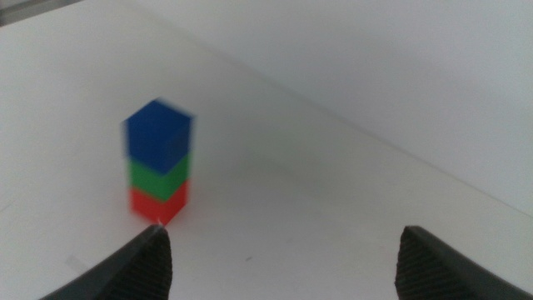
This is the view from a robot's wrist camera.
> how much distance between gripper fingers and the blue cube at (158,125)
289 mm
